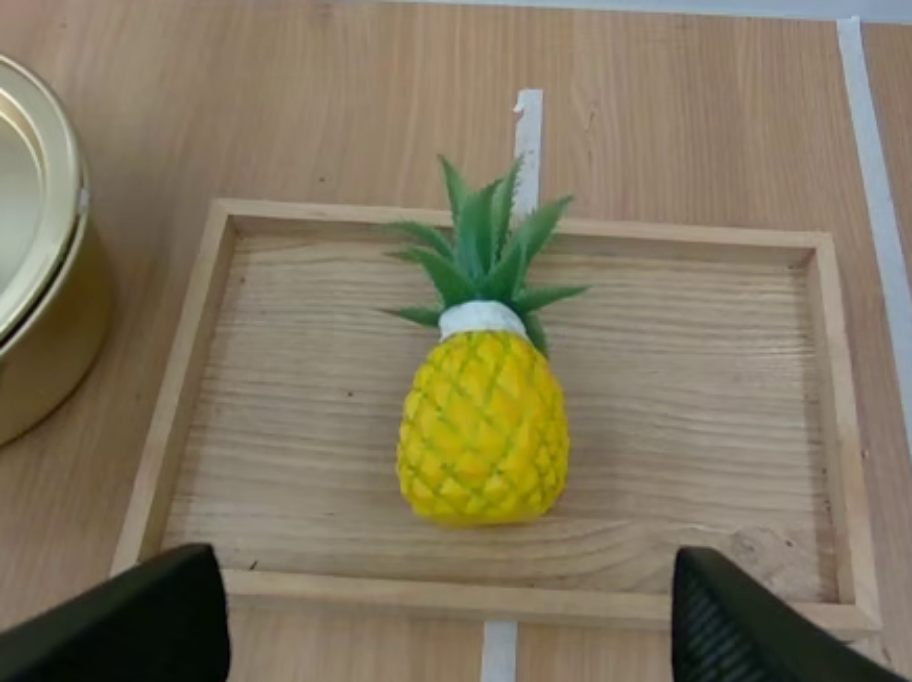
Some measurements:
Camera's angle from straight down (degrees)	27
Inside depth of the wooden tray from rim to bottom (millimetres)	16
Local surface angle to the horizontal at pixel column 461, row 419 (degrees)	15
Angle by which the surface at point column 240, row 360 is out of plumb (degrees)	90
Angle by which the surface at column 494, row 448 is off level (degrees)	14
